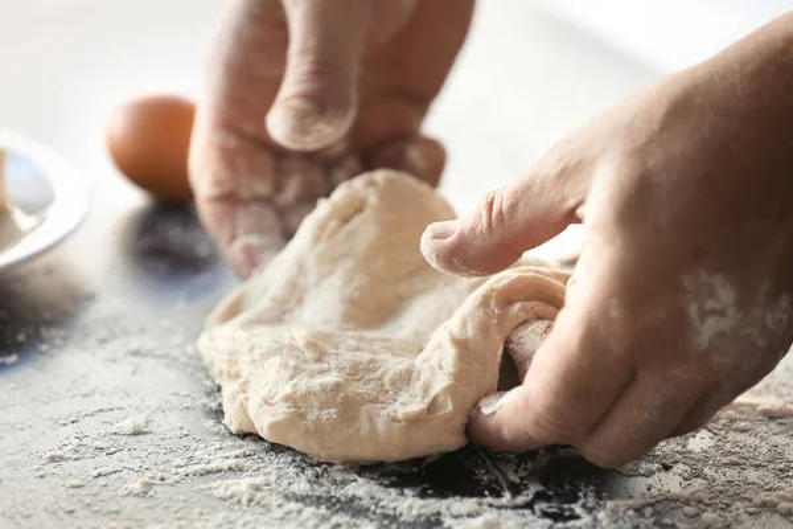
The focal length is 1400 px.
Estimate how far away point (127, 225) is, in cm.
58.0
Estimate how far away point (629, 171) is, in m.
0.344
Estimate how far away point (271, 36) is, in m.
0.544
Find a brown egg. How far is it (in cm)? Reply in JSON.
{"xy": [153, 144], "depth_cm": 58.0}
